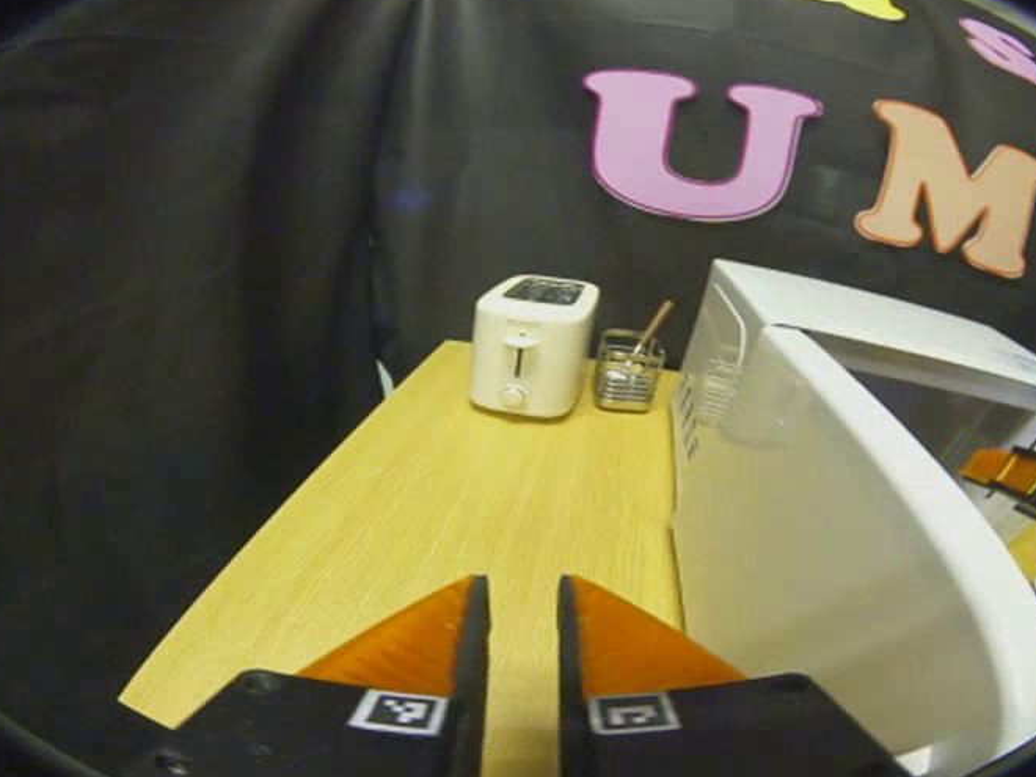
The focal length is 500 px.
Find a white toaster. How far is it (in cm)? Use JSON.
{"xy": [536, 314], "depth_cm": 50.1}
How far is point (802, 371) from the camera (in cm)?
23.0
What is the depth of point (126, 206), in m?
0.315
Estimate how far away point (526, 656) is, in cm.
27.9
